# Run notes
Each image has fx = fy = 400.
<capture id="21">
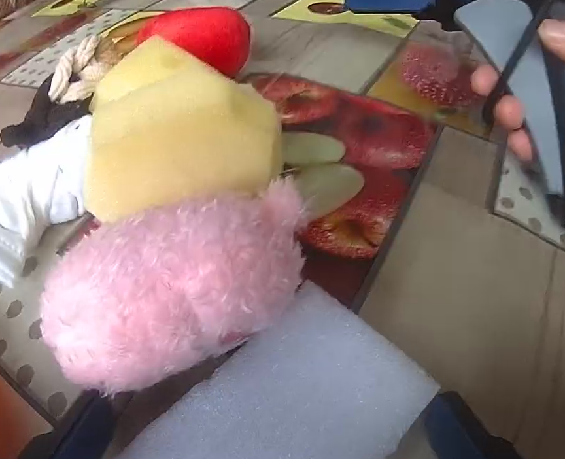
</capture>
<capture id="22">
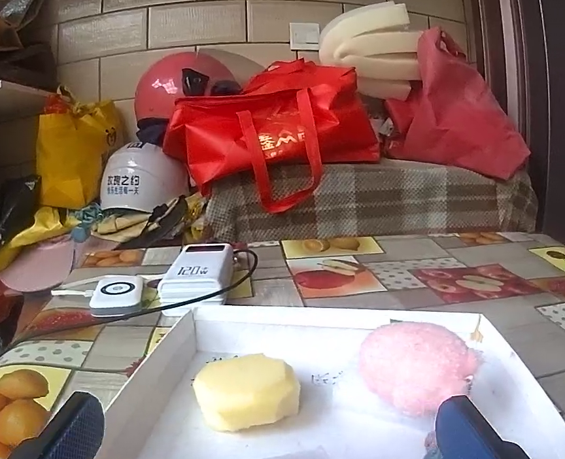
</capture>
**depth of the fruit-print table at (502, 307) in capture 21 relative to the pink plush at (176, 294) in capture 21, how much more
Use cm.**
4.5

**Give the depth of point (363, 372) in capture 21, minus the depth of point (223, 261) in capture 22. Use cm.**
-36.4

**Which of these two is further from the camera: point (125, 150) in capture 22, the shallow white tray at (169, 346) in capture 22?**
point (125, 150) in capture 22

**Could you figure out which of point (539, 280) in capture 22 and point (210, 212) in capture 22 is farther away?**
point (210, 212) in capture 22

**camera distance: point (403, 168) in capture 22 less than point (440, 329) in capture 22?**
no

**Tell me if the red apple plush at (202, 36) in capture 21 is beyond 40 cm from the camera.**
no

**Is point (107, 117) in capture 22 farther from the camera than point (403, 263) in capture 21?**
yes

